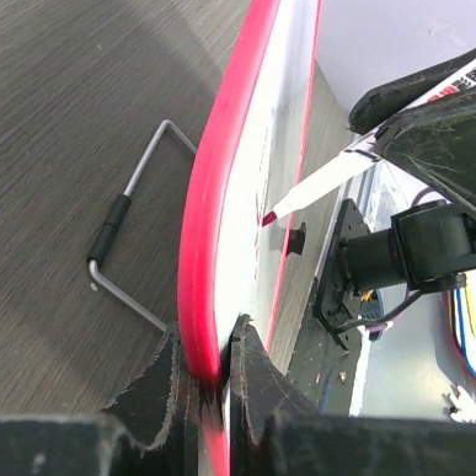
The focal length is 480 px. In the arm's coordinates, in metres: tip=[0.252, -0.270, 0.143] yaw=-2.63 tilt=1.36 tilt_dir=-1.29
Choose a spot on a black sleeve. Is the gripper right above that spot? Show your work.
Black sleeve: pixel (108, 234)
Where the gripper would land: (10, 382)
Gap right in the image ≈ 0.043 m
Gap up in the image ≈ 0.093 m
Image right, in the arm's axes = (cos(yaw), sin(yaw)) = (cos(-2.63), sin(-2.63)) = (-0.872, -0.490)
Image up, in the arm's axes = (-sin(yaw), cos(yaw)) = (0.490, -0.872)
Move = gap right × image right + gap up × image up = 0.043 × (-0.872, -0.490) + 0.093 × (0.490, -0.872) = (0.008, -0.102) m
New position = tip + move = (0.252, -0.270) + (0.008, -0.102) = (0.260, -0.372) m
Length of the move = √(0.008² + (-0.102)²) = 0.102 m
Lined up (within 0.02 m)? 0.102 ≥ 0.02, so no
